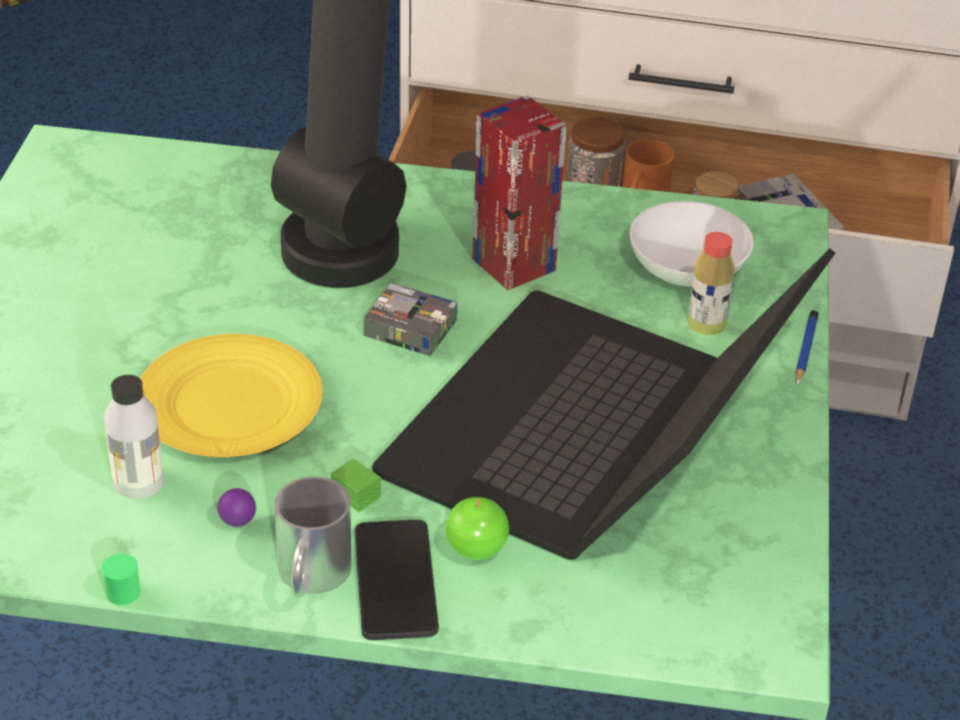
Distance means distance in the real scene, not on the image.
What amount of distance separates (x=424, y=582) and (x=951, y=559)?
129.3cm

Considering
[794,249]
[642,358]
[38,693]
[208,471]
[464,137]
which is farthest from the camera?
[464,137]

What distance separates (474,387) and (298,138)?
0.356 meters

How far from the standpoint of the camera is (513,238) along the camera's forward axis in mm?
2049

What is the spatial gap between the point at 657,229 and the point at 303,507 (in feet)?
2.056

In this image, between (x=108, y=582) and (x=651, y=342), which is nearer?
(x=108, y=582)

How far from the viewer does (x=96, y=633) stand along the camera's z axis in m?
2.618

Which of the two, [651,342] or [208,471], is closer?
[208,471]

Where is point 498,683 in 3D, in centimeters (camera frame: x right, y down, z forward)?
(2.6, 45.0, 257.1)

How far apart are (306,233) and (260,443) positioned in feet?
1.067

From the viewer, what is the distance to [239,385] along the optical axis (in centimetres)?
195.1

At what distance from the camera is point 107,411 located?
69.88 inches

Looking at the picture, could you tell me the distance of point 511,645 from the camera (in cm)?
169.2

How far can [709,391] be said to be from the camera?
1.783 meters

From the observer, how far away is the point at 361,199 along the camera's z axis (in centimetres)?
202.3

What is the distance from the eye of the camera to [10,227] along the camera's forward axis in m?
2.158

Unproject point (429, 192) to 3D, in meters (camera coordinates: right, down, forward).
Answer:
(-0.061, -0.203, 2.237)
